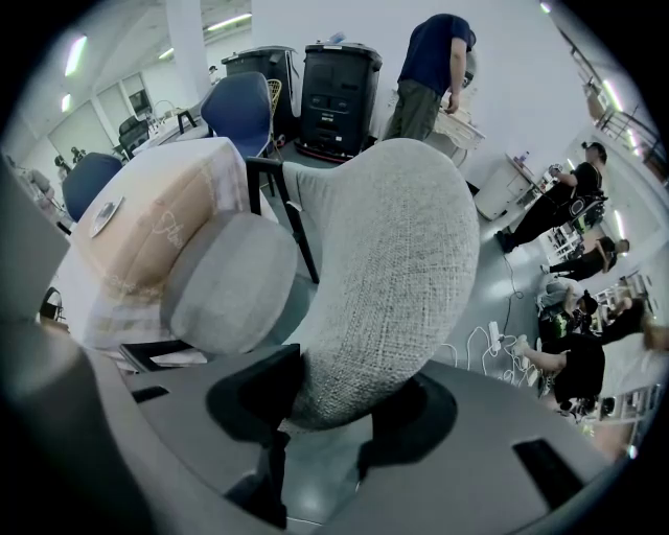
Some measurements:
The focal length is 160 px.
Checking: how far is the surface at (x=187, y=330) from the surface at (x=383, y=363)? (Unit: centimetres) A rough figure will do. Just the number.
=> 46
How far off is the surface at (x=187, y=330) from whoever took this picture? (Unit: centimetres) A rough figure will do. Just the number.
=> 30
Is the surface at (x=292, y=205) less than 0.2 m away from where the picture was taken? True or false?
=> false
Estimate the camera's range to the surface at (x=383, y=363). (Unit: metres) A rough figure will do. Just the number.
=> 0.06
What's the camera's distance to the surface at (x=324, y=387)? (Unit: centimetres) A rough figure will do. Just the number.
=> 7
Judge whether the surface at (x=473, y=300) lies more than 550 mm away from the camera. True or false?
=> true
